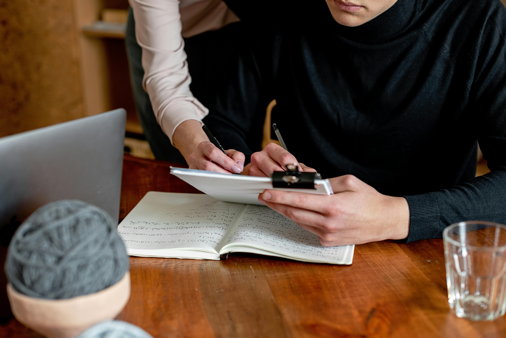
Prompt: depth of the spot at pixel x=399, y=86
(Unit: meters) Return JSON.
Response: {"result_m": 1.096}

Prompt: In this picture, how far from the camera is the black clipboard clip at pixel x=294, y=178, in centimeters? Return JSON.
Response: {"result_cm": 78.9}

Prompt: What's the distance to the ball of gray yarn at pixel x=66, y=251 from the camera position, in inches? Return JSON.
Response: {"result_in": 24.8}

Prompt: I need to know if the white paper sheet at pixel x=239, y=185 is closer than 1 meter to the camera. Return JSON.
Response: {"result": true}

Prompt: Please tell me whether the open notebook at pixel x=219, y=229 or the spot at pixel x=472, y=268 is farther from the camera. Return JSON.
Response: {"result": "open notebook at pixel x=219, y=229"}

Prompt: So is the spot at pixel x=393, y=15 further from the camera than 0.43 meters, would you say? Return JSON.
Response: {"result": true}

